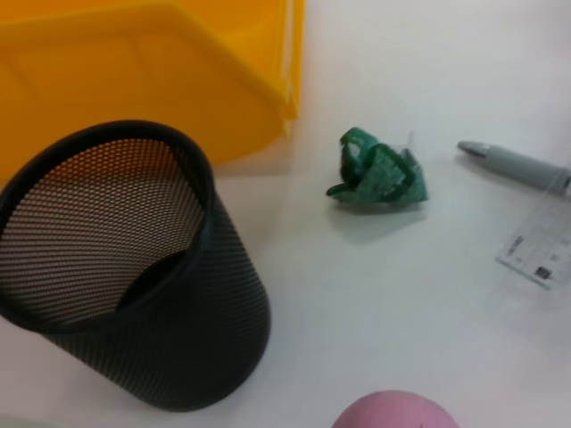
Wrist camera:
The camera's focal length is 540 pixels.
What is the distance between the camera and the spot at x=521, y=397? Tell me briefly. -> The distance between the lens and the spot at x=521, y=397 is 22.3 cm.
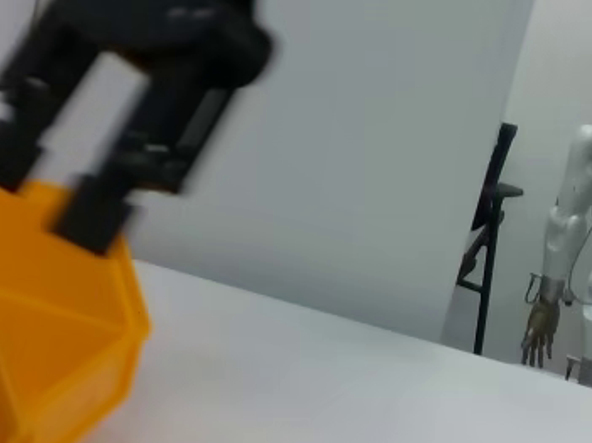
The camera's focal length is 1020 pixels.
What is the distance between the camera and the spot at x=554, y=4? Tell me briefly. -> The distance between the lens and the spot at x=554, y=4 is 257.7 cm.
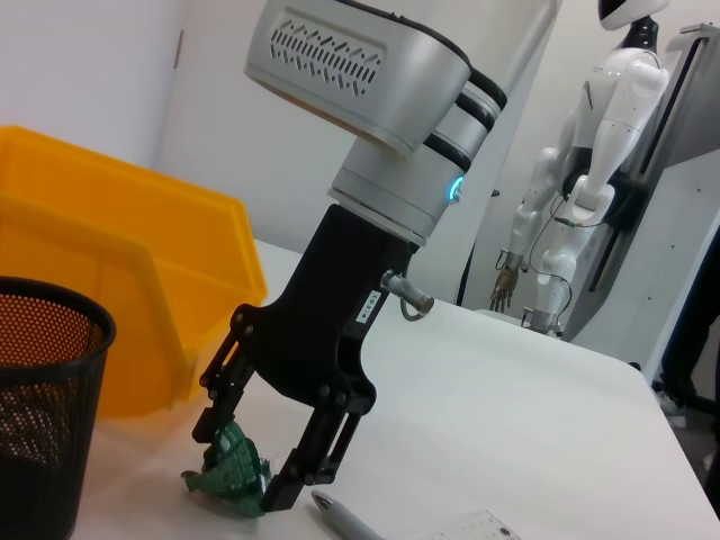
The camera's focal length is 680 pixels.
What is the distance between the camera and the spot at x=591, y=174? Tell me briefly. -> The distance between the lens and the spot at x=591, y=174 is 180.7 cm.
